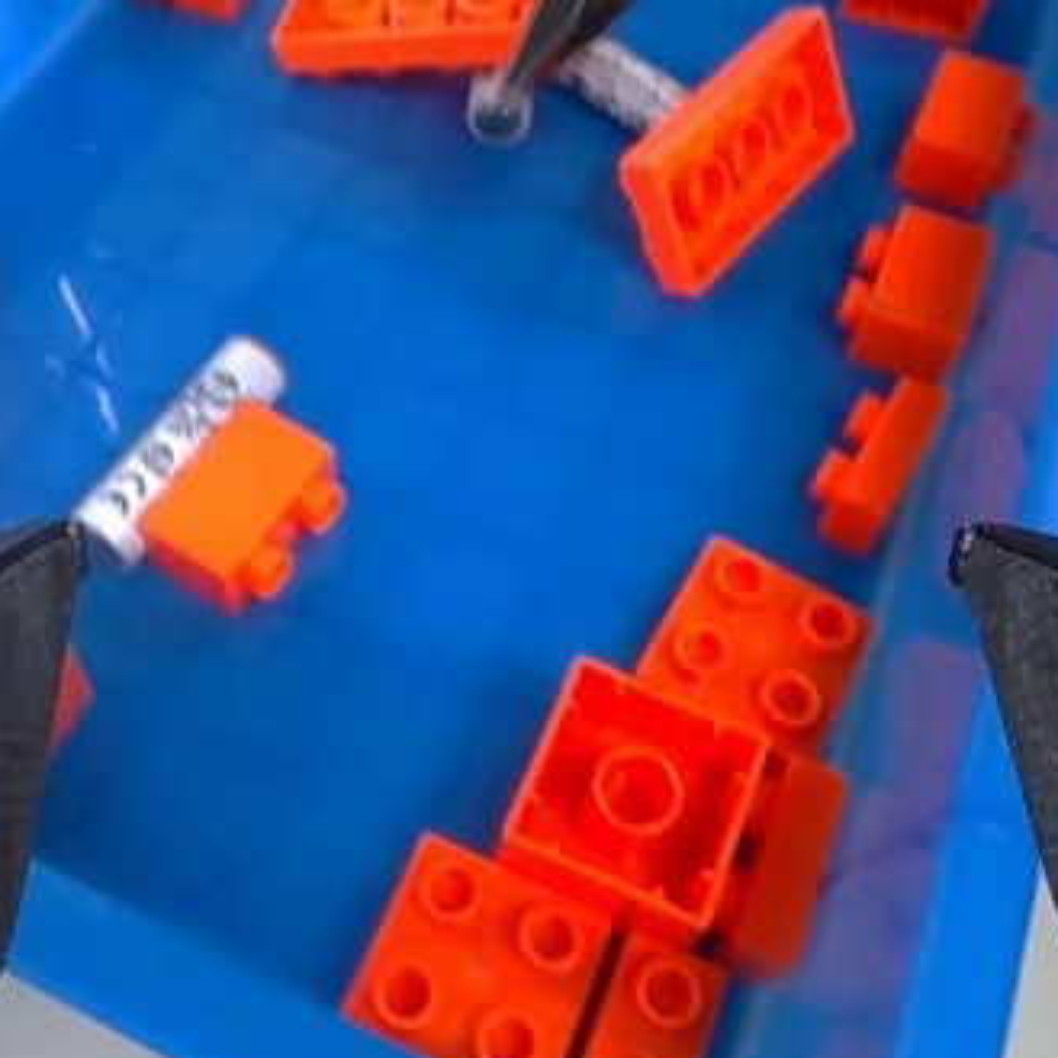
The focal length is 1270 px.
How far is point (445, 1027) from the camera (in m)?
0.17
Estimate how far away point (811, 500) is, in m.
0.23
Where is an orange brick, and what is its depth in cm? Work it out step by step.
Position in the image: (731, 146)
Edge pixels: (692, 95), (792, 205)
Apparent size = √((792 − 692)² + (205 − 95)²) = 149 px
Real size ≈ 3.1 cm
Distance = focal length × real size / apparent size = 1270 × 3.1 / 149 = 26.4 cm
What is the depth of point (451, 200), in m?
0.26
